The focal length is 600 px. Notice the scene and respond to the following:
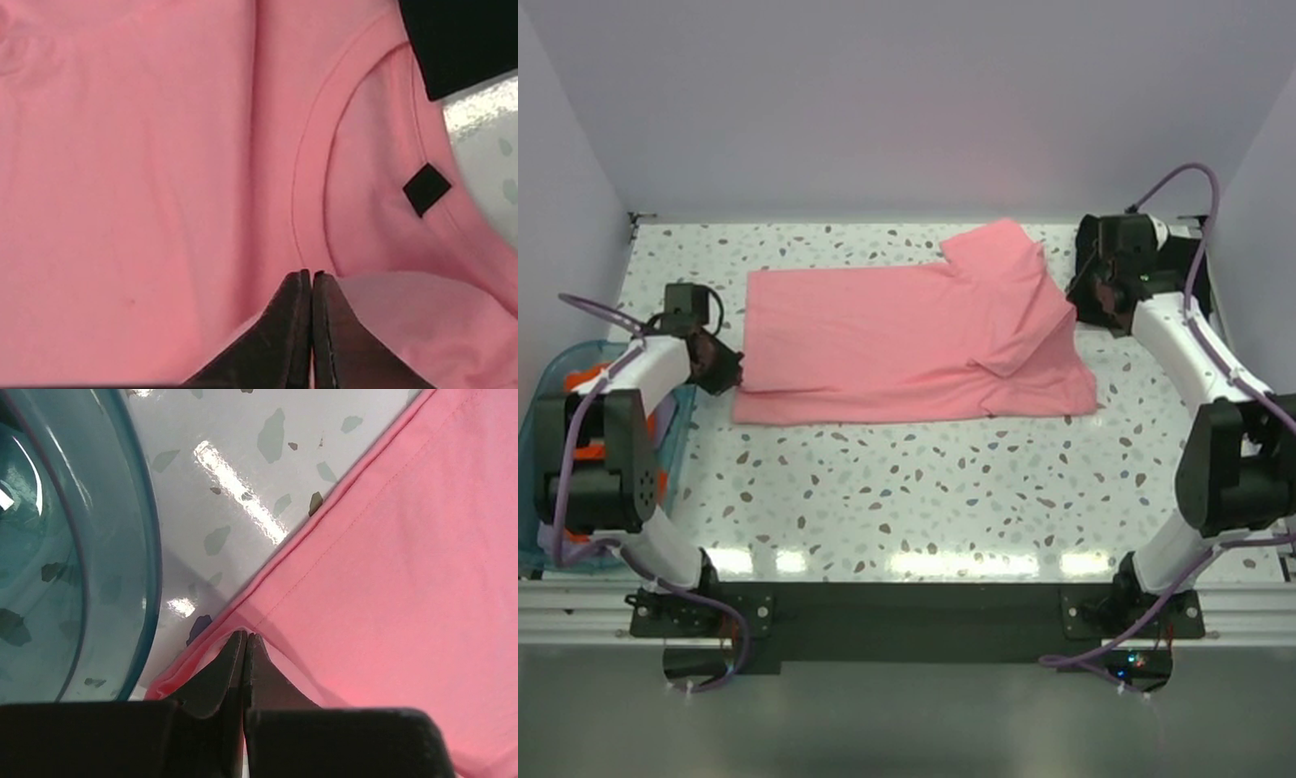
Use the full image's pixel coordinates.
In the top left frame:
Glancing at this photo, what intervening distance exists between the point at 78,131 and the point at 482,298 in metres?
0.23

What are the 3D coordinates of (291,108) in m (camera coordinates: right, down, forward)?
(0.016, -0.042, 0.296)

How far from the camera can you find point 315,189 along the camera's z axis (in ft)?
0.97

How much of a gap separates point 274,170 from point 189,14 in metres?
0.09

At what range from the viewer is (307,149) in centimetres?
29.5

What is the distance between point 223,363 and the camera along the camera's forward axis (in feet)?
0.29

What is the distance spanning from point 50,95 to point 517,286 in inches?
10.63

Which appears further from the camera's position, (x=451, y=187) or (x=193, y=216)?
(x=193, y=216)

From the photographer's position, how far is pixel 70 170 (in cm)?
35.2

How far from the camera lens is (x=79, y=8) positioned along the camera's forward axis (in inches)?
13.36

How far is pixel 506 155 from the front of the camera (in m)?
0.26

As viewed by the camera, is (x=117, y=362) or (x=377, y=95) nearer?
(x=377, y=95)

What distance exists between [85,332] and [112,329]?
0.061ft

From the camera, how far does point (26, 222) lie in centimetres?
36.8

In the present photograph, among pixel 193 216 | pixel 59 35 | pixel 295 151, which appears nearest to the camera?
pixel 295 151

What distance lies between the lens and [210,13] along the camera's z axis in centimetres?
30.4

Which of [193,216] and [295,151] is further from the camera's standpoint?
[193,216]

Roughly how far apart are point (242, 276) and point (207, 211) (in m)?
0.04

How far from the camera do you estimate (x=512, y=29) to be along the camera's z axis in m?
0.23

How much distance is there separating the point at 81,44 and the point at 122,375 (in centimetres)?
18.8

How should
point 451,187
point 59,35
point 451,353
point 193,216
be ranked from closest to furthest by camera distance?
point 451,353, point 451,187, point 193,216, point 59,35

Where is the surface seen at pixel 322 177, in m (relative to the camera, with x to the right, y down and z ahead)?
(0.032, -0.008, 0.293)

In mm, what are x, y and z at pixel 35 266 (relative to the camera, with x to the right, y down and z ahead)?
(-132, 43, 368)
